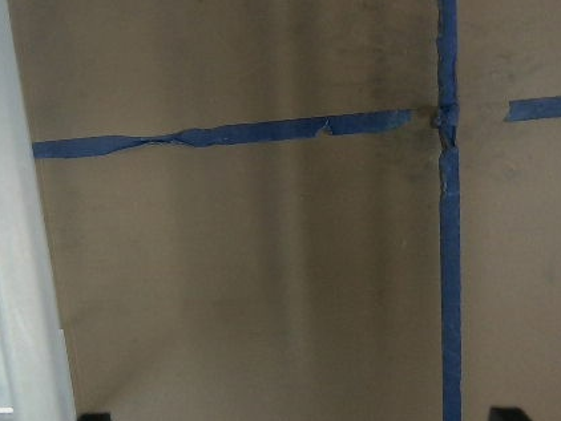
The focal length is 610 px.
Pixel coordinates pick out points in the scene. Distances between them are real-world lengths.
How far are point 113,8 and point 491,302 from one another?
0.799ft

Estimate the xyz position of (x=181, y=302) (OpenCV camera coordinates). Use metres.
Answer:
(-0.054, 0.050, 0.335)

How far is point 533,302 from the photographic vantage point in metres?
0.327

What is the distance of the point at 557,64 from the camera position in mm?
294

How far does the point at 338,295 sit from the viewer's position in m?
0.330

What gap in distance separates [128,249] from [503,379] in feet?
0.704

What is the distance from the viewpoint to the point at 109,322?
340 mm

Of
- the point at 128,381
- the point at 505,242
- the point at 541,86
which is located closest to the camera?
the point at 541,86

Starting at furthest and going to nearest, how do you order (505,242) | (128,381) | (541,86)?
(128,381), (505,242), (541,86)

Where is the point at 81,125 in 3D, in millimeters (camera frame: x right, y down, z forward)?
(-102, -44, 311)

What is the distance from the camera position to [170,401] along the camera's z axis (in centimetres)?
35.2

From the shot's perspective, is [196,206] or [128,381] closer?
[196,206]

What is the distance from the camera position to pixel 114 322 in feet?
1.116

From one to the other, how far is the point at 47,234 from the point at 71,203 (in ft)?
0.075

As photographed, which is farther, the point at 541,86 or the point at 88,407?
the point at 88,407

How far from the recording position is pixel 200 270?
0.329 meters

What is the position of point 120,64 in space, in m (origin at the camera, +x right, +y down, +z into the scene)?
(-0.080, -0.073, 0.301)

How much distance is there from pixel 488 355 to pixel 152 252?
18.9 cm

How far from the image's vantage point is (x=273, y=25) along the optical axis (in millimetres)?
294

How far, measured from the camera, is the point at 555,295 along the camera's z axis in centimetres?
32.6

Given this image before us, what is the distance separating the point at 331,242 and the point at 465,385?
11.1cm

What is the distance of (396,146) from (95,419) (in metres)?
0.211

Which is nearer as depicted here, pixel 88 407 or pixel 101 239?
pixel 101 239
